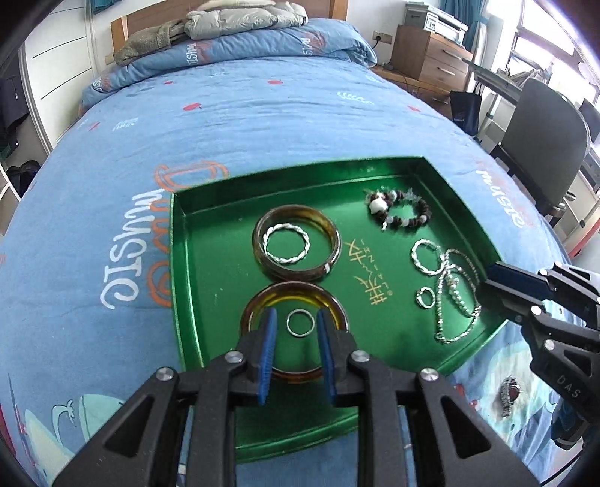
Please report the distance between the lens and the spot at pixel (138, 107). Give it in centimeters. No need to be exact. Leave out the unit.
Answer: 44
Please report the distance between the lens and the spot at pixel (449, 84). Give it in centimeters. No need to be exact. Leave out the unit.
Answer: 110
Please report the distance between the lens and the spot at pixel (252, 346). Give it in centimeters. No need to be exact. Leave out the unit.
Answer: 9
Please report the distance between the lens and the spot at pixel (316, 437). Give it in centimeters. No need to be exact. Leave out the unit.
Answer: 11
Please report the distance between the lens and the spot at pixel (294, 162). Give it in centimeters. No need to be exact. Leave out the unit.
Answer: 27
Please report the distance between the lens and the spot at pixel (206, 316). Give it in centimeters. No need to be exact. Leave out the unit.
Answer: 16
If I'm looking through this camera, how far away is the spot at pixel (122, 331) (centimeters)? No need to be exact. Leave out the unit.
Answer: 15
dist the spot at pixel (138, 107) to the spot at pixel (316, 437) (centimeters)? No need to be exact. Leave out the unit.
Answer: 77
